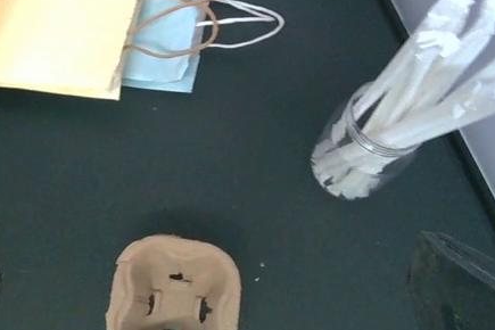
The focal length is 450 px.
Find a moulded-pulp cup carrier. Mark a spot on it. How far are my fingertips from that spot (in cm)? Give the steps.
Where the fingertips would meet: pixel (204, 257), depth ≈ 9.6 cm
Moulded-pulp cup carrier: pixel (175, 307), depth ≈ 38.9 cm
Forward = object depth - fingertip depth = 38.9 - 9.6 = 29.3 cm
Right of the fingertips ≈ -1.6 cm
Down from the fingertips ≈ 14.7 cm
Distance = sqrt(forward^2 + right^2 + down^2) = sqrt(29.3^2 + (-1.6)^2 + 14.7^2) = 32.8 cm
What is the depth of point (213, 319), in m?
0.365
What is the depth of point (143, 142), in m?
0.476
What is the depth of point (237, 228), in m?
0.433
